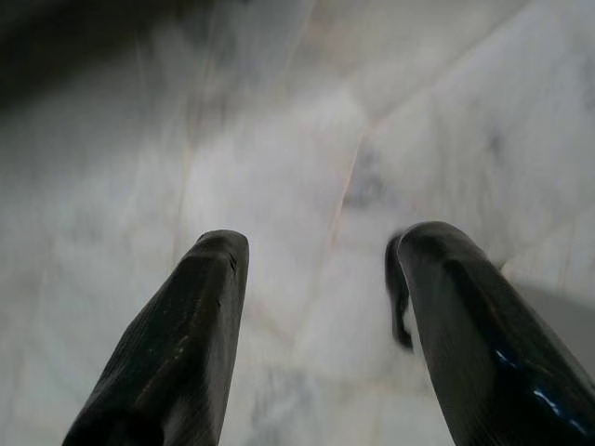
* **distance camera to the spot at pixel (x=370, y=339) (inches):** 25.3
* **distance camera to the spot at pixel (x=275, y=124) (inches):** 26.4
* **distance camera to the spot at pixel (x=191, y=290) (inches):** 2.6
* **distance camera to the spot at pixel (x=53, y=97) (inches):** 33.0
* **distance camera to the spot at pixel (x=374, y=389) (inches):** 25.3
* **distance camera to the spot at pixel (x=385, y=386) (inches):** 25.1
